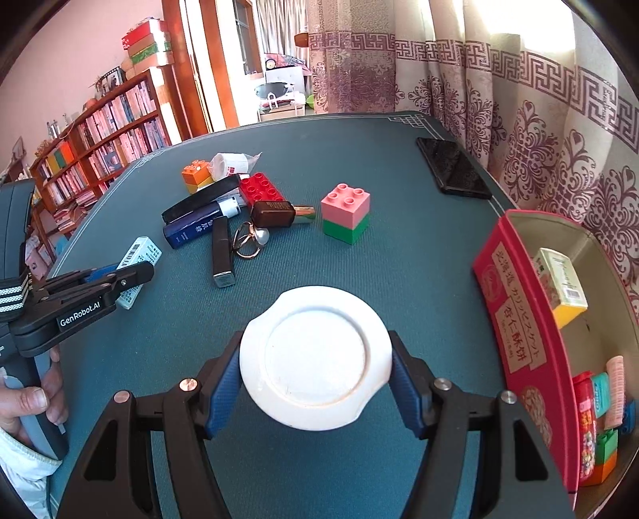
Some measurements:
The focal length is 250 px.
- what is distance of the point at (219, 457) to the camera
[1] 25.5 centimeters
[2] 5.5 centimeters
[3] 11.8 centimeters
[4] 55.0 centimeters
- 3
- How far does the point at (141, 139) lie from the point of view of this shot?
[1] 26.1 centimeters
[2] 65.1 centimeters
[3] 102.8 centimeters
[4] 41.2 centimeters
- 3
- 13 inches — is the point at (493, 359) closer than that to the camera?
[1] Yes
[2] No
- 1
